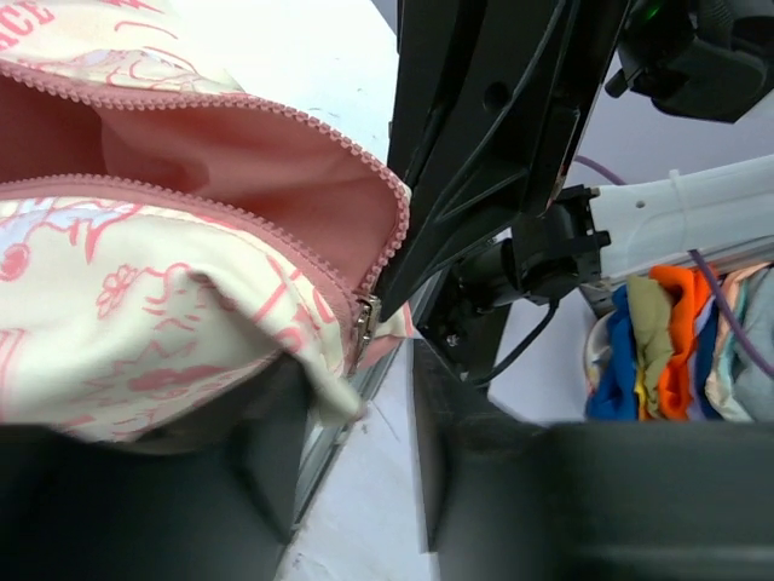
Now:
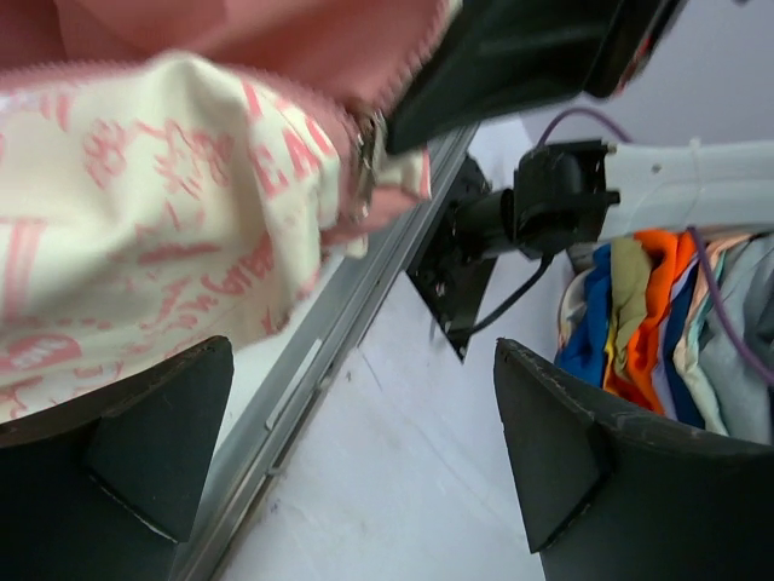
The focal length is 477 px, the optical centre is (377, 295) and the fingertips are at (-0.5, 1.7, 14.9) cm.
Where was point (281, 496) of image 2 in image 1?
[302, 551]
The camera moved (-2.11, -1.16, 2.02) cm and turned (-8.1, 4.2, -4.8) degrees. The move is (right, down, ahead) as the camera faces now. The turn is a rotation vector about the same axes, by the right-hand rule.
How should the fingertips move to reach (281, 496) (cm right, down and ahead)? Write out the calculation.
In image 1: (302, 551)
Lens distortion: small
Corrected for the turn = (302, 551) rotated by (8.1, -4.2, 4.8) degrees = (254, 465)
Disparity in y = 465 - 496 = -31 px
Pixels from centre = 465 - 295 = 170 px
Depth = (focal length · move down - pixels from centre · move ahead) / disparity = (477 · (-1.16) - 170 · 2.02) / (-31) = (-553.32 - 343.4) / (-31) = -896.72 / (-31) = 28.9 cm
Right of the camera = (x - centre x) · depth / focal length = (281 - 377) · 28.9 / 477 = -5.8 cm
Down from the camera = (y - centre y) · depth / focal length = (496 - 295) · 28.9 / 477 = 12.2 cm
Offset = (right, down, depth) - fingertips = (-5.8, 12.2, 28.9) - (-0.5, 1.7, 14.9) = (-5.3, 10.5, 14.0) cm
Between the fingers? no
